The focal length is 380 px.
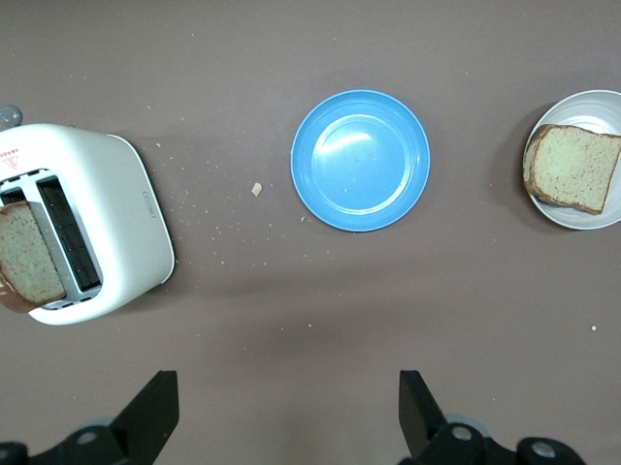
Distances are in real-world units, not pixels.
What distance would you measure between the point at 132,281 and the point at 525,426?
2.116 feet

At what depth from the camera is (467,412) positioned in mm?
611

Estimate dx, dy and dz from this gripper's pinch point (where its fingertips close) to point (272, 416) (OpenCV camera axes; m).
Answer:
(-0.057, 0.231, 0.446)

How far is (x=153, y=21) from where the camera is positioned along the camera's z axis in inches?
20.66

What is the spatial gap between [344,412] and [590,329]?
0.413 meters

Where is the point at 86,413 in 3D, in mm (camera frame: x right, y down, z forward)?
(-370, 288, 607)

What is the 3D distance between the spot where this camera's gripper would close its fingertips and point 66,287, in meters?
0.364

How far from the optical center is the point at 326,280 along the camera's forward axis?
579mm

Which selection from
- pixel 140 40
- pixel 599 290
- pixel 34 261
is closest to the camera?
pixel 34 261

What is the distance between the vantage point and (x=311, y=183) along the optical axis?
1.790ft

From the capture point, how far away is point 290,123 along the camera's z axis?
1.791ft

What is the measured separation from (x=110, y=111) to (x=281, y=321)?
0.401 m

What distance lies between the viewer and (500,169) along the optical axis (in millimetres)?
557

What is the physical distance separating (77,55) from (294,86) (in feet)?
1.024

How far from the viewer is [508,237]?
0.571 metres

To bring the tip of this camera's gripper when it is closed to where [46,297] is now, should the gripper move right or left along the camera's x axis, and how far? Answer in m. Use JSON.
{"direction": "left", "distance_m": 0.267}

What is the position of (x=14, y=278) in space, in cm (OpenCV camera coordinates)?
(-28.4, 4.0, 35.3)

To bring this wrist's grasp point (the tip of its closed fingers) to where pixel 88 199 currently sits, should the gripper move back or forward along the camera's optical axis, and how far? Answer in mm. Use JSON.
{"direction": "forward", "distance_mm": 239}

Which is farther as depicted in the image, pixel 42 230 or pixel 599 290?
pixel 599 290

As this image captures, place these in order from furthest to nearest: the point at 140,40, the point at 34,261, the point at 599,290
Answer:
the point at 599,290, the point at 140,40, the point at 34,261

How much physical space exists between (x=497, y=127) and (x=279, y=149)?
0.321 metres

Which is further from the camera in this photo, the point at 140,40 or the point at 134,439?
the point at 140,40

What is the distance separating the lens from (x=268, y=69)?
1.755 ft

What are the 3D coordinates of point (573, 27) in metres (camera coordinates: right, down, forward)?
(0.370, -0.298, 0.530)

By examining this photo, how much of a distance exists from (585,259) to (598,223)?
61 millimetres

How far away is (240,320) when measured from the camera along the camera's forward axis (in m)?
0.587

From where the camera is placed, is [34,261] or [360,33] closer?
[34,261]
